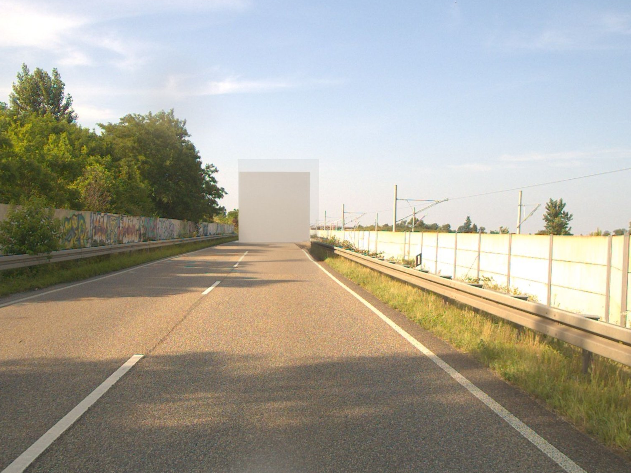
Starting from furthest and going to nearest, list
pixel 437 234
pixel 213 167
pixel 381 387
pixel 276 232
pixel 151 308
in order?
pixel 213 167, pixel 437 234, pixel 276 232, pixel 151 308, pixel 381 387

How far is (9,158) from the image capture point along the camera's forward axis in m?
21.0

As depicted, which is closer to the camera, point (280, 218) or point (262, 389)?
point (262, 389)

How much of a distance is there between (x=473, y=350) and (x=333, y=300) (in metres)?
6.45

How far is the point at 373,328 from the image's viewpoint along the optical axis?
423 inches

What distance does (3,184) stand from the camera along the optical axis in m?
21.6

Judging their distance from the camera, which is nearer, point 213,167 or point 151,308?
point 151,308

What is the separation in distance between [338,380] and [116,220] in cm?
3183

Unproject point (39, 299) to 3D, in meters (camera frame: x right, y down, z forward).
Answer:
(-5.75, 1.27, 13.86)

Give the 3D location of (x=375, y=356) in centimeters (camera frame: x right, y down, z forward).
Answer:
(74, 143, 845)

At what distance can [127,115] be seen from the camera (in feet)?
197

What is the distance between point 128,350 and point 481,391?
173 inches

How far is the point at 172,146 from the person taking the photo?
204 ft

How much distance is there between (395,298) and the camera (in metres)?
14.5

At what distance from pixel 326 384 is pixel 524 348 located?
9.66 feet

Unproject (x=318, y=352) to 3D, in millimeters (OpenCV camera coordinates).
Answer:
(27, 1391, 8484)

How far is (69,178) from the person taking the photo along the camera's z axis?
26565 mm

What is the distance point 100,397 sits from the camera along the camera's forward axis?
19.8 ft

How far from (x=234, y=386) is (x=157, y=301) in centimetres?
780

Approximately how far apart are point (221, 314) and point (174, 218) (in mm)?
50387

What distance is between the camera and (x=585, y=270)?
25977 mm

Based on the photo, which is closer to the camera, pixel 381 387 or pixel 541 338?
pixel 381 387

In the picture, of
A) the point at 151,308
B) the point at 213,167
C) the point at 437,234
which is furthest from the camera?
the point at 213,167
